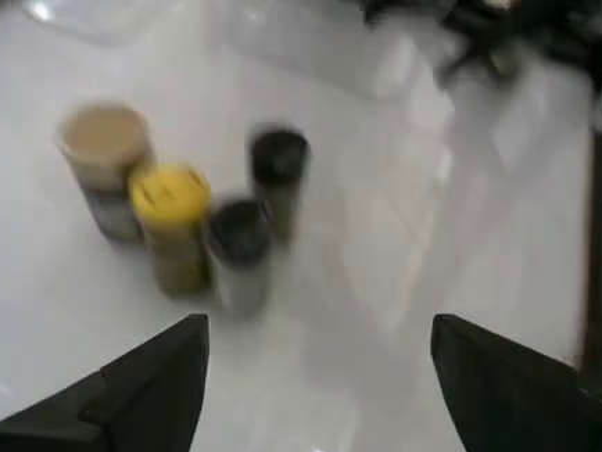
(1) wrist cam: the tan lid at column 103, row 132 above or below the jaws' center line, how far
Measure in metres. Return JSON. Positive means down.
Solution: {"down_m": -0.029}
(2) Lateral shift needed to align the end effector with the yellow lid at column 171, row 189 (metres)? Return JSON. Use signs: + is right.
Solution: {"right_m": -0.080}
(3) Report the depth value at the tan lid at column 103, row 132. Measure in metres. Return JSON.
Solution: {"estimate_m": 0.303}
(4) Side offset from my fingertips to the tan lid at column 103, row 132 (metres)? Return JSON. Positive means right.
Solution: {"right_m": -0.132}
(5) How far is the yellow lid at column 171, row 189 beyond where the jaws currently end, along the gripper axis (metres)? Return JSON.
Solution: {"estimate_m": 0.183}
